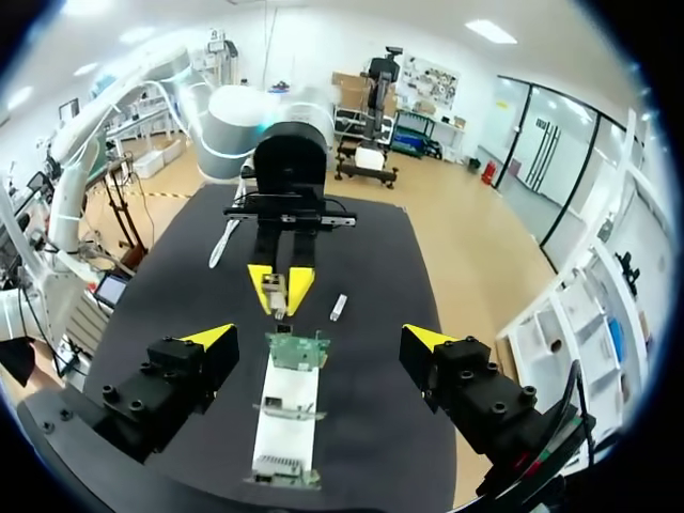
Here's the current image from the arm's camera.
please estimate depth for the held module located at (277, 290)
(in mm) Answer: ~170 mm
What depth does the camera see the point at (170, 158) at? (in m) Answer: ~2.359 m
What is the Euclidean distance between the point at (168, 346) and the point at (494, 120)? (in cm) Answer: ~544.3 cm
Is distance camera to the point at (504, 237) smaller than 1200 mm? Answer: no
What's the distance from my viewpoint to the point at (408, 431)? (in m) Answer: ~0.250 m
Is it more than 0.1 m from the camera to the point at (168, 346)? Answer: no
